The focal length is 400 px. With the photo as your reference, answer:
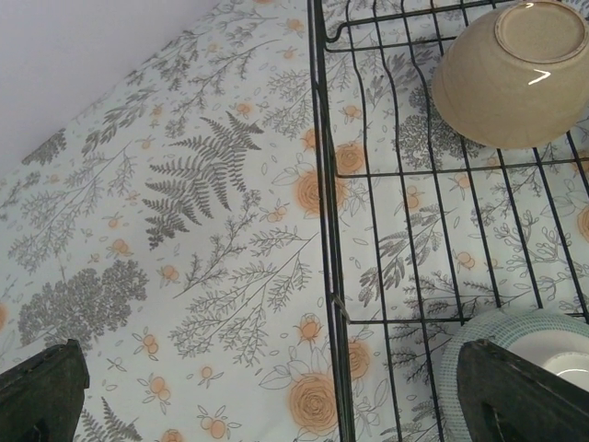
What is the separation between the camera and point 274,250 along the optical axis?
0.34 m

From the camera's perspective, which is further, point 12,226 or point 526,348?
point 12,226

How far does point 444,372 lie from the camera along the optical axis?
0.878 ft

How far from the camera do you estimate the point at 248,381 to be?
309 mm

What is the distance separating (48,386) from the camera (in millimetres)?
76

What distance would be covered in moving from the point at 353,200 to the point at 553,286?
6.36 inches

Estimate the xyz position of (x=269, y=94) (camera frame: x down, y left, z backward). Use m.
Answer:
(-0.129, 0.026, -0.404)

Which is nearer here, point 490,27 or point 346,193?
point 490,27

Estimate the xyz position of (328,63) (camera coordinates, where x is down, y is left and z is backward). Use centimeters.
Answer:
(-16.1, -3.3, -40.9)

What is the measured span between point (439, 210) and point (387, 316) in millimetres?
99

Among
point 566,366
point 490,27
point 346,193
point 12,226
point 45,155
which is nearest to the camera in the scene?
point 566,366

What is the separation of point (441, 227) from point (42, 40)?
15.52 inches

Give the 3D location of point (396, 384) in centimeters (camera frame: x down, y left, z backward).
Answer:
(11.9, -7.4, -29.8)

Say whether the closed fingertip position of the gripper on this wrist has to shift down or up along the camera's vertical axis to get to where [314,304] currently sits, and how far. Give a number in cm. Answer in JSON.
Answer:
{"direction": "down", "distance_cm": 3.3}

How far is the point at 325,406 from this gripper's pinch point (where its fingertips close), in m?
0.23

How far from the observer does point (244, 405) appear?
0.995 feet

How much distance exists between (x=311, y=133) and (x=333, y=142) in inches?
0.93

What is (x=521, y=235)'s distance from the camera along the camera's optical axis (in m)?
0.32

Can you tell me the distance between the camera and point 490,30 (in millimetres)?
298

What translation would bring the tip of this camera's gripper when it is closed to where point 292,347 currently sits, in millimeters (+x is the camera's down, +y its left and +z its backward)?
(65, -4, -220)

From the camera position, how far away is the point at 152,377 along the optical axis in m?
0.32

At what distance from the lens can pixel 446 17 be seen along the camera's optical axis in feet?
1.35

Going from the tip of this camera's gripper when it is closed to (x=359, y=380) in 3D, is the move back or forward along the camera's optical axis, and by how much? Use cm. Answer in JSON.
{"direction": "forward", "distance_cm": 20.6}

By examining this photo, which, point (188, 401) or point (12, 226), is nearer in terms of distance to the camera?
point (188, 401)

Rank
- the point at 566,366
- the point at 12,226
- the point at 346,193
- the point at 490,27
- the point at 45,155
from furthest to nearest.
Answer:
the point at 45,155 > the point at 12,226 > the point at 346,193 > the point at 490,27 > the point at 566,366

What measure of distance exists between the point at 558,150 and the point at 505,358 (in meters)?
0.33

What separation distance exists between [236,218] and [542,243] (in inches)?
9.77
